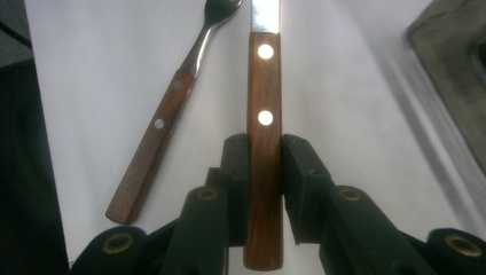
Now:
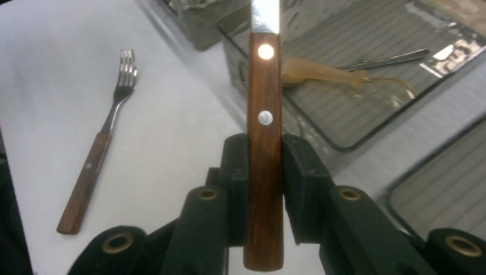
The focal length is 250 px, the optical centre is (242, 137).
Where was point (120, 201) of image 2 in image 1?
hidden
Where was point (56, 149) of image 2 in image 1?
[108, 78]
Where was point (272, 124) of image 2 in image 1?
moved
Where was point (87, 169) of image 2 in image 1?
[157, 128]
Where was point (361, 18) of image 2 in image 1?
out of view
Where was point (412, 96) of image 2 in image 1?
out of view
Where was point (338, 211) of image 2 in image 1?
on the gripper
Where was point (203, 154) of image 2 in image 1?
[338, 150]
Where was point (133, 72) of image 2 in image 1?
out of view
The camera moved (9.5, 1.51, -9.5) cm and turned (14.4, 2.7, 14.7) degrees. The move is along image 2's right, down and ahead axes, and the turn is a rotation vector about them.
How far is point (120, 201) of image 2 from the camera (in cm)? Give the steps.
Match in image 1: hidden, so can't triangulate
Depth ≈ 23.2 cm
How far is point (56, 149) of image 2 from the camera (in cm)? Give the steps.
Match in image 1: (108, 78)
Lens distortion: small
With the camera's turn undone = (108, 78) rotated by (-14.4, -2.7, -14.7) degrees = (91, 178)
Disparity in x = 91 - 56 = 35 px
Pixels from centre = 91 - 242 = -151 px
Depth = (focal length · move right - pixels from centre · move ahead) / disparity = (250 · 9.5 - (-151) · (-9.5)) / 35 = (2375 - 1434.5) / 35 = 940.5 / 35 = 26.9 cm
